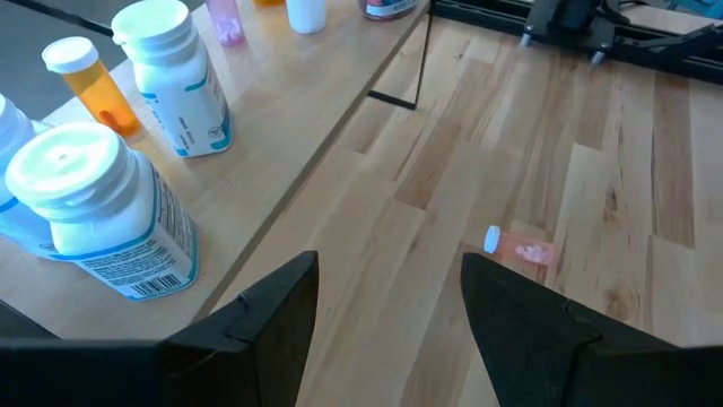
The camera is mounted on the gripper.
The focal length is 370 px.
wrist-cam end effector alignment to the big white bottle at (x=96, y=209) (mm; positive means right and up) = (-114, 6)
